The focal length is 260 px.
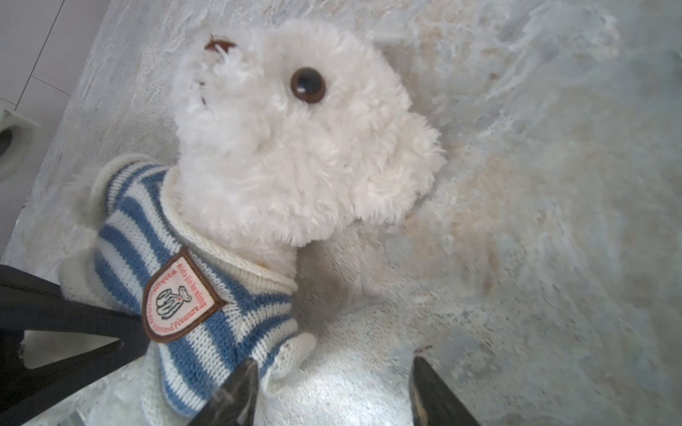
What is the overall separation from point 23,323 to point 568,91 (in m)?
0.277

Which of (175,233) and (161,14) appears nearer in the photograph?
(175,233)

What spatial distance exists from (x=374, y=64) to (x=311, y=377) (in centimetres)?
17.6

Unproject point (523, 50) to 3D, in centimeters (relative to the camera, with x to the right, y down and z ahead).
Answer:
(10.7, -8.9, 16.3)

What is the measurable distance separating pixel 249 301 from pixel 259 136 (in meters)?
0.073

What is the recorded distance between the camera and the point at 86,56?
1.753ft

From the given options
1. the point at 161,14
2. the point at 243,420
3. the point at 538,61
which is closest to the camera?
the point at 243,420

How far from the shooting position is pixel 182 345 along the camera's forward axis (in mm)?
111

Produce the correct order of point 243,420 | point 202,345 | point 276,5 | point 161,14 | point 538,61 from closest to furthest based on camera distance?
point 243,420, point 202,345, point 538,61, point 276,5, point 161,14

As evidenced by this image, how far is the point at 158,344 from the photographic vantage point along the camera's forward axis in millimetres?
114

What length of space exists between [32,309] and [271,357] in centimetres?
10.1

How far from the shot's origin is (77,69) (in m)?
0.526

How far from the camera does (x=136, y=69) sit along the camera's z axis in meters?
0.378

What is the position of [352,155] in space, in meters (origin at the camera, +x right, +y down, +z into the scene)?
(0.005, -0.026, 0.131)

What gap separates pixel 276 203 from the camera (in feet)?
0.417

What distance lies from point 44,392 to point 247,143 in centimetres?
13.6

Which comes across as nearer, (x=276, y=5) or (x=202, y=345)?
(x=202, y=345)

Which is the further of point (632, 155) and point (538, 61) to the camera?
point (538, 61)

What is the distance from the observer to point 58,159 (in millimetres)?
427

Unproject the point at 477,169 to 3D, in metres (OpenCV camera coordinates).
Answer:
(0.079, -0.023, 0.156)

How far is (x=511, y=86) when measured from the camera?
6.32 inches

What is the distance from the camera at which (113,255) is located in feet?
0.444

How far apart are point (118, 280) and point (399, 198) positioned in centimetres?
15.7
